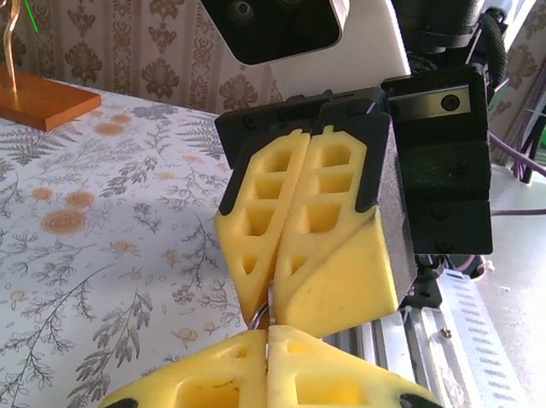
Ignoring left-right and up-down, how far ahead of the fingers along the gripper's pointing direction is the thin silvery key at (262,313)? 1.3 cm
